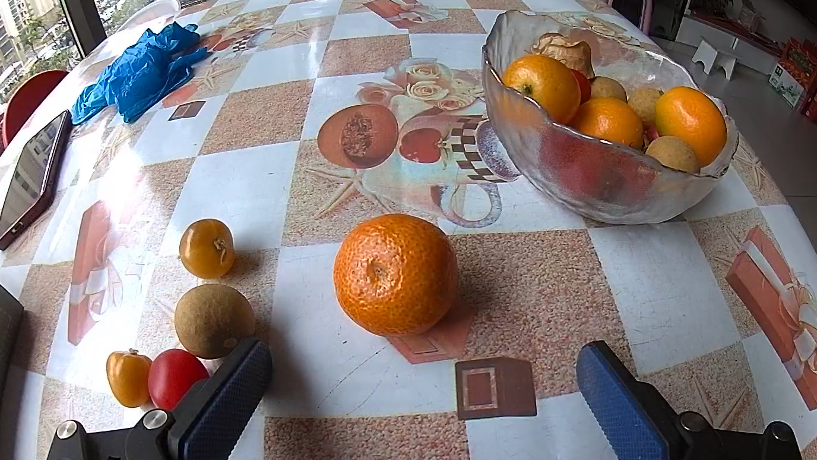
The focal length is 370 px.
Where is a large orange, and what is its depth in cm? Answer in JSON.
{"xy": [396, 266], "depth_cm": 9.9}
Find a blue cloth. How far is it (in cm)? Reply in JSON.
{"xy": [152, 68], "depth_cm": 21.0}
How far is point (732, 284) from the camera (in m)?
0.126
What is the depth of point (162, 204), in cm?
15.3
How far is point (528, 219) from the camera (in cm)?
14.8
